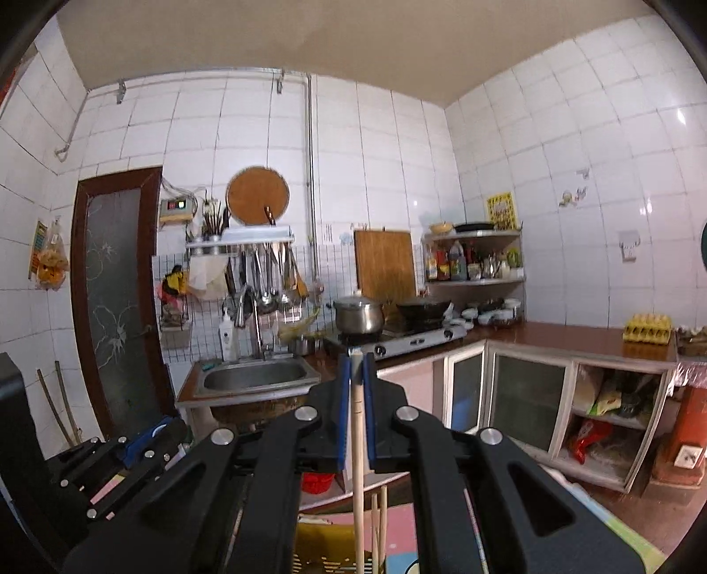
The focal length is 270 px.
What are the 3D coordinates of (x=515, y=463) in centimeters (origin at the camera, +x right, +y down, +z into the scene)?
(4.1, 4.4, 4.9)

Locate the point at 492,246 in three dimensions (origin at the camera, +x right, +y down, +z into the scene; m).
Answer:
(1.010, -0.321, 1.805)

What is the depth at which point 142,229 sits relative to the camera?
3.793 feet

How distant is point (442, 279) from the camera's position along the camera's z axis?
6.108ft

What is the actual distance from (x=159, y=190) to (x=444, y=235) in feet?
6.08

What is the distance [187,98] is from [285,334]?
1688 mm

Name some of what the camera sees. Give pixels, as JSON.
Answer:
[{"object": "yellow basket", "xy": [318, 548]}, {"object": "wooden chopstick", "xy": [358, 464]}]

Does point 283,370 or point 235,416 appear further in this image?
point 283,370

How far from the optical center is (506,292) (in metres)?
1.81

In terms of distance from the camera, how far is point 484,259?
1722 millimetres

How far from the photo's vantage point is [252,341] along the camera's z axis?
1.41 metres

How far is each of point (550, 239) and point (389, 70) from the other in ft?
5.57

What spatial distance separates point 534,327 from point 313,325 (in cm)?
139.6

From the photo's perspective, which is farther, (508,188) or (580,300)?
(508,188)

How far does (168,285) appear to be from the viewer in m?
1.06

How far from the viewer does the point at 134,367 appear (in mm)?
1136

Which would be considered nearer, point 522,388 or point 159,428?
point 159,428

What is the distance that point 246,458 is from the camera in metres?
0.06
